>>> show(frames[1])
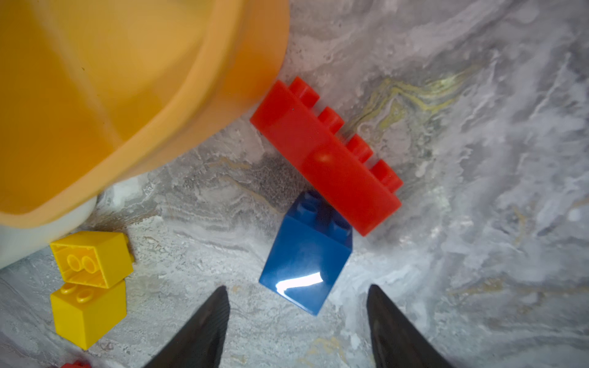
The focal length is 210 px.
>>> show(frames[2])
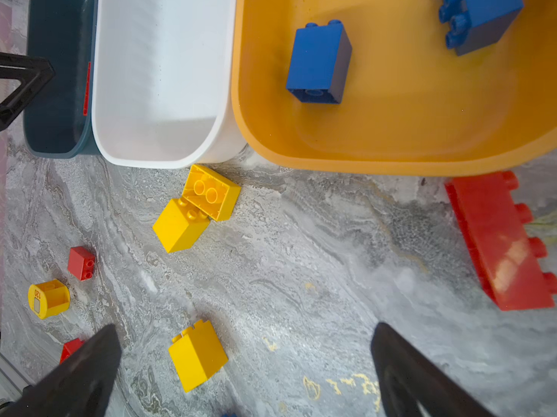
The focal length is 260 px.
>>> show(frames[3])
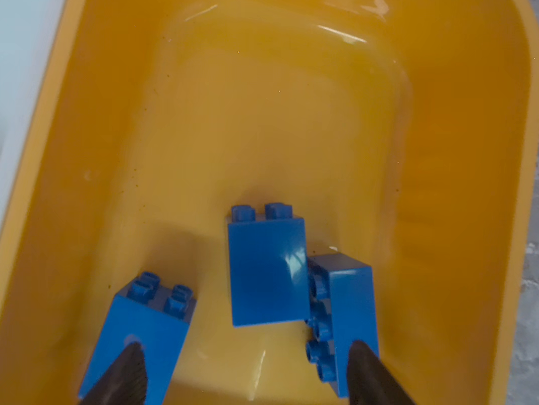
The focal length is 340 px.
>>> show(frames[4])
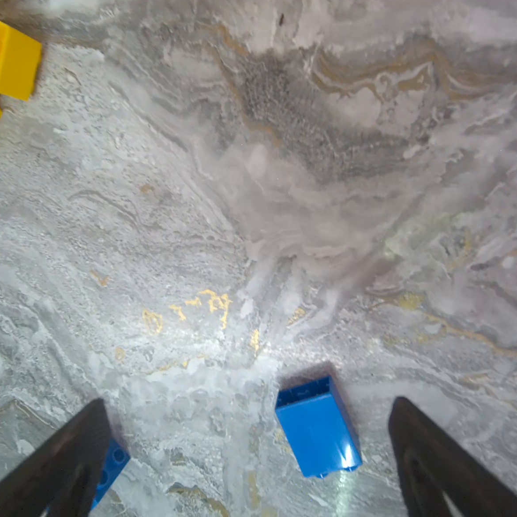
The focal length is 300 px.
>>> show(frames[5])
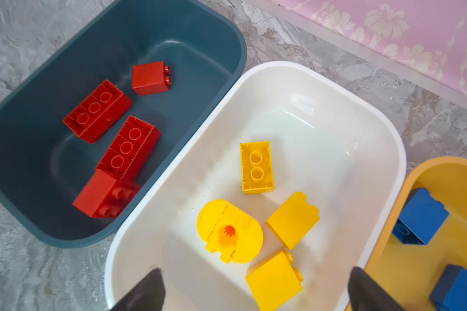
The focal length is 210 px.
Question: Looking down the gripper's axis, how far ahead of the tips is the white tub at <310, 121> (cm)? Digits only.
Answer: 17.7

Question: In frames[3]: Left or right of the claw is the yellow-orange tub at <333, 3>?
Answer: right

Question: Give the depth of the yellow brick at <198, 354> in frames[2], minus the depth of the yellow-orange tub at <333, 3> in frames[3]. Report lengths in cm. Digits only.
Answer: 6.0

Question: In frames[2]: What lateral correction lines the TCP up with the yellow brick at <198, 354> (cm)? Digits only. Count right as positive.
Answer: -3.7

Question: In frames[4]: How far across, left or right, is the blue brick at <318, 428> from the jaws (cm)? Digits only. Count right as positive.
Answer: 3.8

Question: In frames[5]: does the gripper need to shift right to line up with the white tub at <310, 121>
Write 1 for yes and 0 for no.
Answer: 1

